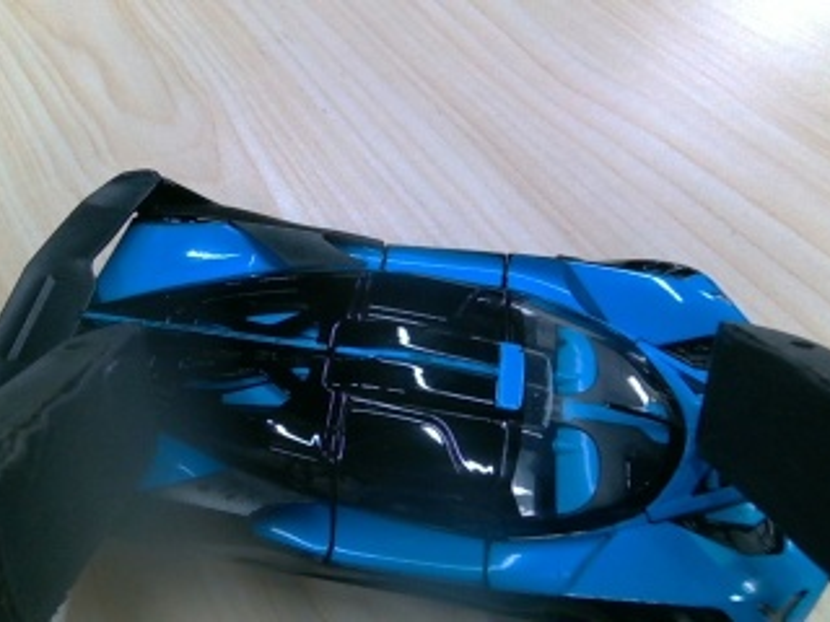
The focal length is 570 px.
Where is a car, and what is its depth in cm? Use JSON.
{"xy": [437, 397], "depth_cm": 8.8}
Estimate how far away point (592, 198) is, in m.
0.151
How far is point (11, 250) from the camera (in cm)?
15.0
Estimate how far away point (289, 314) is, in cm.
10.0
